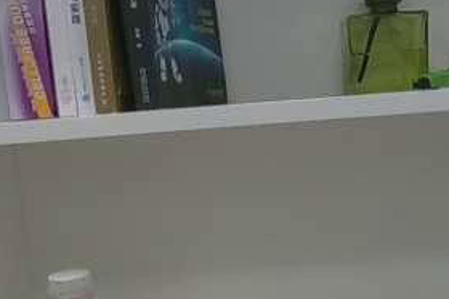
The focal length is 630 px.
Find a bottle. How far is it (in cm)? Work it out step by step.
Pixel: (384, 39)
Opposite edges: (345, 40), (427, 40)
Size in the image = 427 - 345 = 82 px
Real size ≈ 9.0 cm
Depth = focal length * real size / size in the image = 630 * 9.0 / 82 = 69.1 cm
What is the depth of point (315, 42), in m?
0.737
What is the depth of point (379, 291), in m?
0.803
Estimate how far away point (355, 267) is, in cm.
79.5
